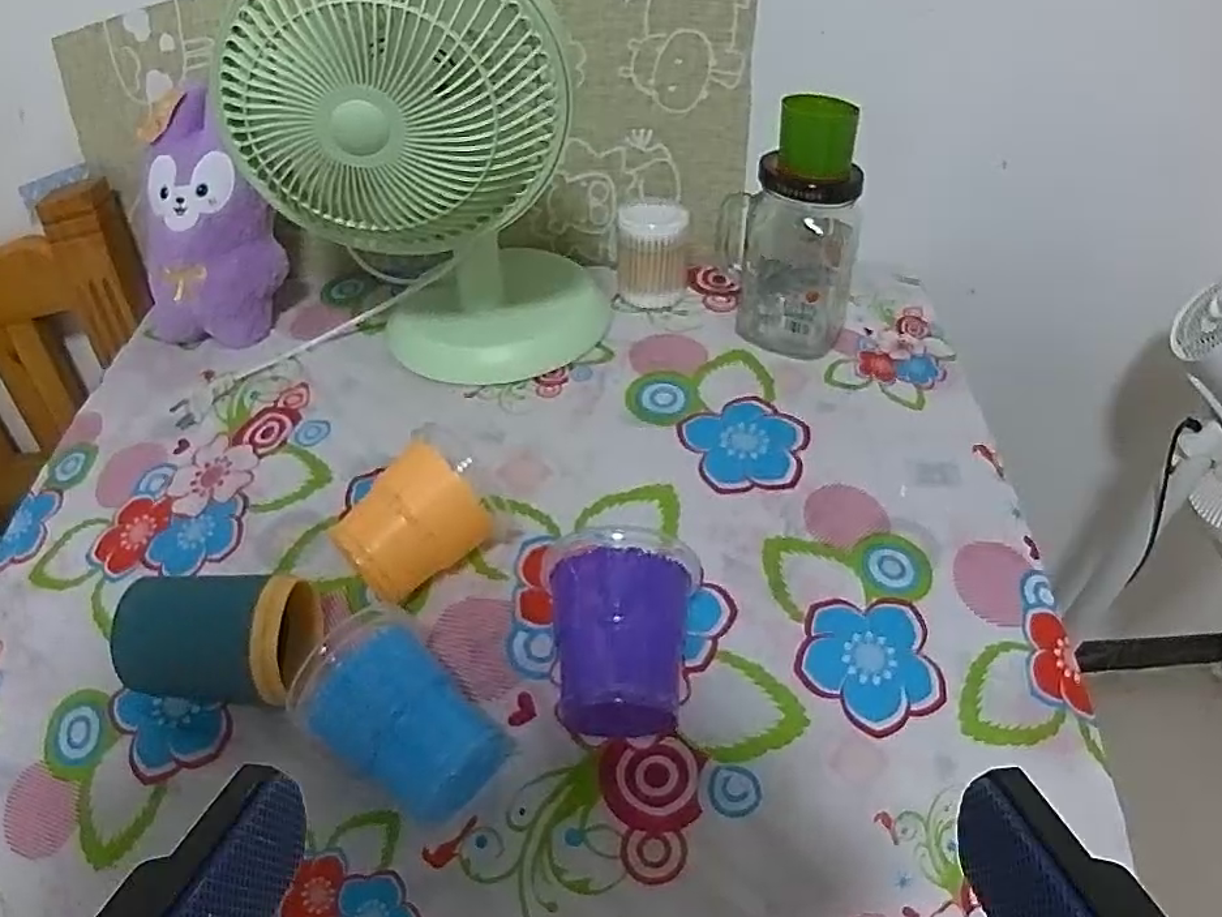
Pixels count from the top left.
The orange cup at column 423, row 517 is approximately 7 centimeters in width.
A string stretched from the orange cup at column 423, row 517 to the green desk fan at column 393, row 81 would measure 23 centimeters.
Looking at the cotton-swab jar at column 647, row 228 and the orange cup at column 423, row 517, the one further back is the cotton-swab jar.
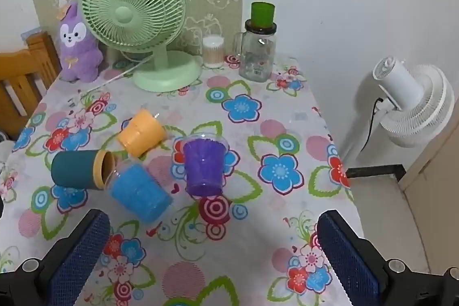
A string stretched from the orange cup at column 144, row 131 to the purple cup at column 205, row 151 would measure 12 centimeters.
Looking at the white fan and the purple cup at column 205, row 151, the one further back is the white fan.
